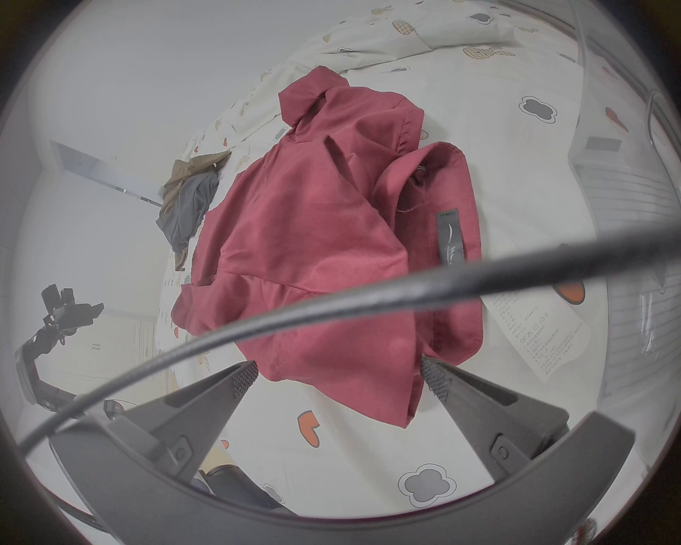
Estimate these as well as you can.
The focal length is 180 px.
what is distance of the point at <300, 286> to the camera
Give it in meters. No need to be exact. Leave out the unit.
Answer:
0.13
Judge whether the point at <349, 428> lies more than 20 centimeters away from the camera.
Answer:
No.
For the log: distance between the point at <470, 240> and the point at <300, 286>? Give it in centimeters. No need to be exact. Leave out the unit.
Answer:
12
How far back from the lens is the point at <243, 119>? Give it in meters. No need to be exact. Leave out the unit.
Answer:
0.49
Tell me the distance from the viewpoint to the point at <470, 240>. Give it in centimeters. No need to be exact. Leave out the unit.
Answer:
11
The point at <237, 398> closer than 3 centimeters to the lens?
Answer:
No.
